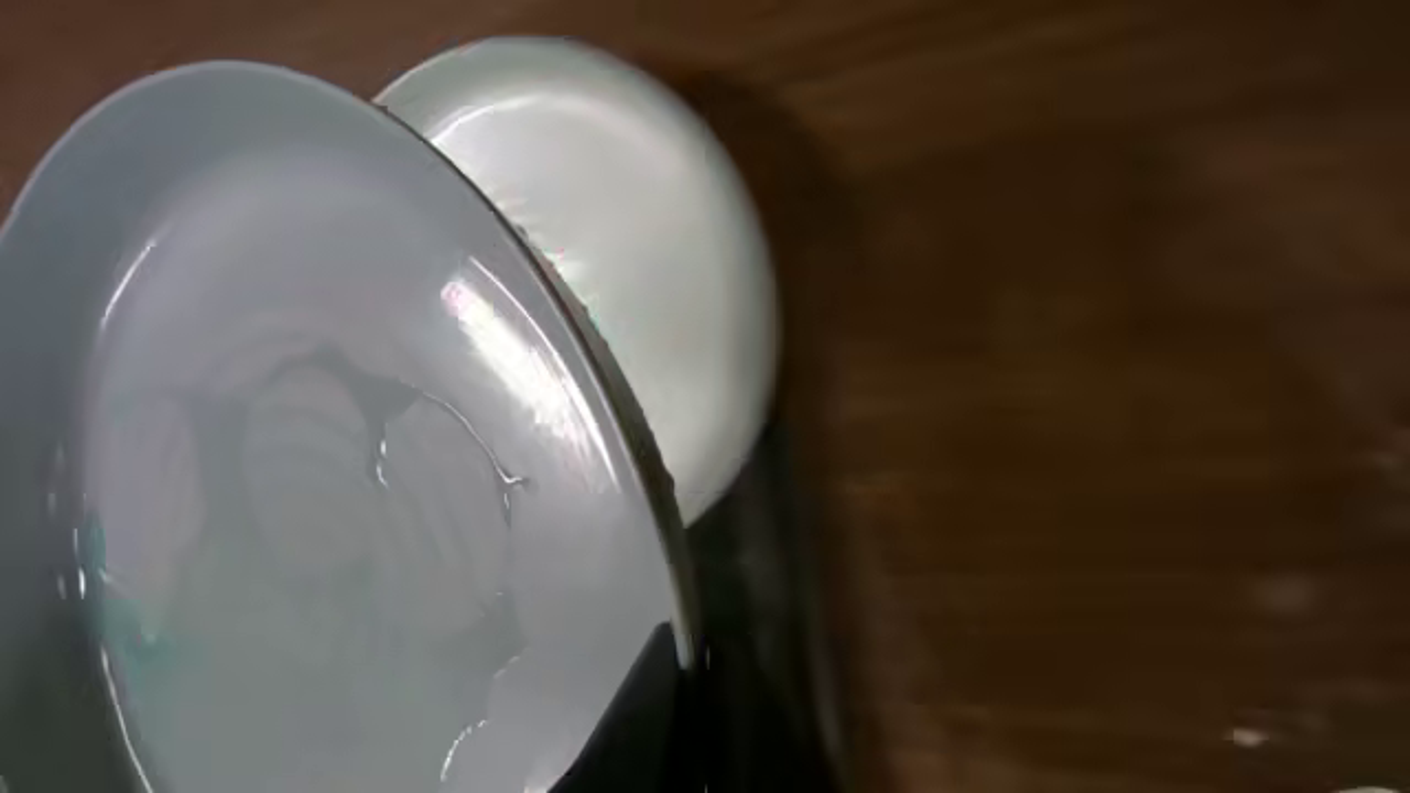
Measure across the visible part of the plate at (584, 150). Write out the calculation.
Real size ≈ 16.1 cm
Edges: (488, 41), (763, 415)
Apparent size = √((763 - 488)² + (415 - 41)²) = 464 px
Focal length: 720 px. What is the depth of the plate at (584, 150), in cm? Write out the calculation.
Distance from the camera = focal length × real size / apparent size = 720 × 16.1 / 464 = 25.0 cm
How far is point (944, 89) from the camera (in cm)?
23.1
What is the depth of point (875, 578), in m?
0.250
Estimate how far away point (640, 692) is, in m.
0.072
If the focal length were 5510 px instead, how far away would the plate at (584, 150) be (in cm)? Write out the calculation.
Distance from the camera = focal length × real size / apparent size = 5510 × 16.1 / 464 = 191.2 cm
